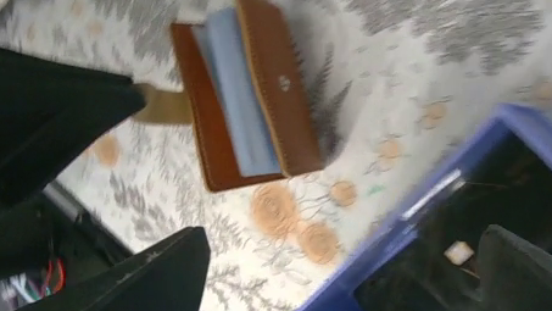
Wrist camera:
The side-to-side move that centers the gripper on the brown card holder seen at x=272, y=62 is 4.1 centimetres to the left.
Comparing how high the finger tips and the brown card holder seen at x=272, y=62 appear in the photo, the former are lower.
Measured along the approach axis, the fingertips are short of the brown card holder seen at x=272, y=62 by 16.0 centimetres.
